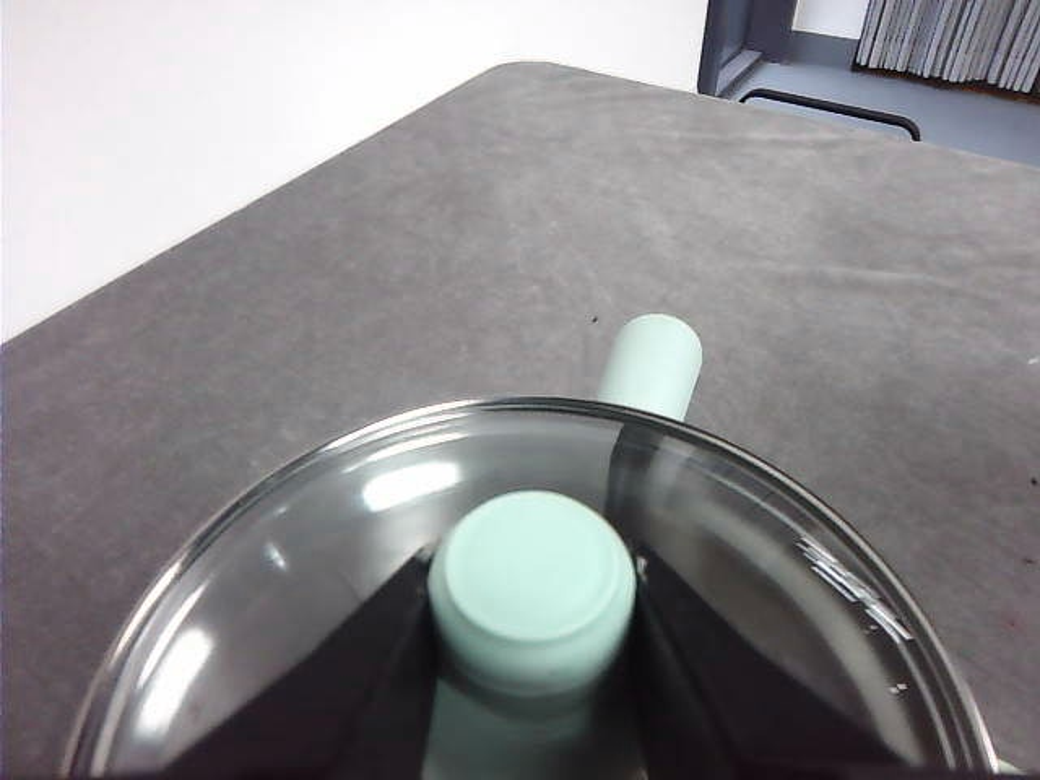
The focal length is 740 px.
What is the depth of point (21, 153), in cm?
40.3
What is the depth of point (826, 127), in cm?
65.7
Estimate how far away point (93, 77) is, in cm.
42.1
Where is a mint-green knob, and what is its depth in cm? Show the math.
Pixel: (532, 580)
Edge pixels: (532, 491), (532, 696)
Apparent span = 696 - 491 = 205 px
True span ~ 2.8 cm
Distance from the camera = focal length * true span / apparent span = 740 * 2.8 / 205 = 10.1 cm
